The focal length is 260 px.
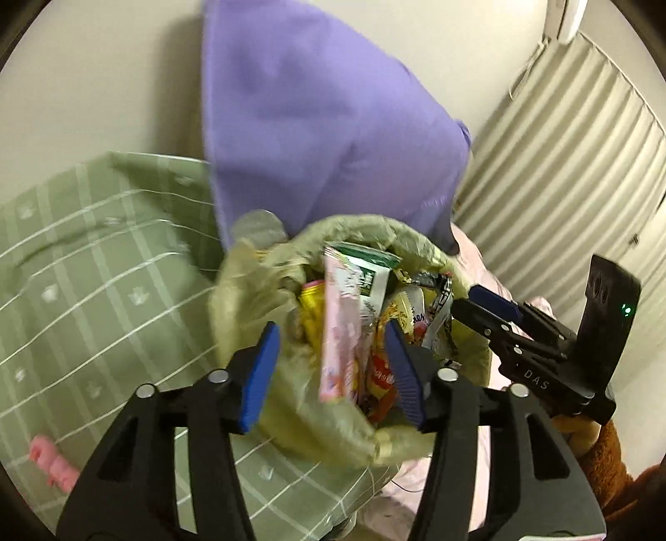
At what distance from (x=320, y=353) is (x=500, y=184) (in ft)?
5.664

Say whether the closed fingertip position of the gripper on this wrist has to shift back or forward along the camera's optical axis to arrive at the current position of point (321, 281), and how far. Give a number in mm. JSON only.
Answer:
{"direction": "forward", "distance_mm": 79}

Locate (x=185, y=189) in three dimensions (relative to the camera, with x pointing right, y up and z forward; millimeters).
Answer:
(-146, 79, 223)

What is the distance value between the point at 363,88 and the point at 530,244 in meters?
1.782

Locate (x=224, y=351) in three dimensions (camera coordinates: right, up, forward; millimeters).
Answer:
(-89, -71, 195)

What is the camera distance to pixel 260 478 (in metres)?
0.170

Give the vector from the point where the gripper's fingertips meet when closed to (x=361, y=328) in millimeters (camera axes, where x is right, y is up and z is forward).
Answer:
(29, -20, 90)

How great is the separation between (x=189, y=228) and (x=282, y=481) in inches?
11.14

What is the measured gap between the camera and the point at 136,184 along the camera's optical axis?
0.200 m

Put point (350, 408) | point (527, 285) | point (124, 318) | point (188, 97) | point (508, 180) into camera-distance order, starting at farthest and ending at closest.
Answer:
1. point (527, 285)
2. point (508, 180)
3. point (188, 97)
4. point (124, 318)
5. point (350, 408)

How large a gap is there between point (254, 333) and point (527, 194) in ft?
5.859

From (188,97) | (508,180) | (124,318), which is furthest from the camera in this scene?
(508,180)

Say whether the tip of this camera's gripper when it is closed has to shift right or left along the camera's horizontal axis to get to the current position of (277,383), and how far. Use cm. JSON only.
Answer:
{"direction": "left", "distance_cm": 3.9}

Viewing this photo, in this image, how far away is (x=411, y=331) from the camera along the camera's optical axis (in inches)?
8.58

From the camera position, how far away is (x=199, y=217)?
0.250m

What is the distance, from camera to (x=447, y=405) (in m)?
0.068

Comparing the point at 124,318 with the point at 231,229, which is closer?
the point at 124,318

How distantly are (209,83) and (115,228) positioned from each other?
17.5 centimetres

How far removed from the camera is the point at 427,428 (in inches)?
2.62

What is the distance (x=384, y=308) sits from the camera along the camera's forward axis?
0.781 feet

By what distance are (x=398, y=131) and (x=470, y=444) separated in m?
0.444

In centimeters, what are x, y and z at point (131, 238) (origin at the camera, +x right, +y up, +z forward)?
(-20.8, 3.0, 21.0)

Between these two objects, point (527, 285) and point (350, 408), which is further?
point (527, 285)

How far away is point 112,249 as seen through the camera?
19.2 centimetres

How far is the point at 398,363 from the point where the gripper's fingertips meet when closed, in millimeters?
42

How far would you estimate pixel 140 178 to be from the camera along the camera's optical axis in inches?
7.78

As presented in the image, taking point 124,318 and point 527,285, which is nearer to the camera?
point 124,318
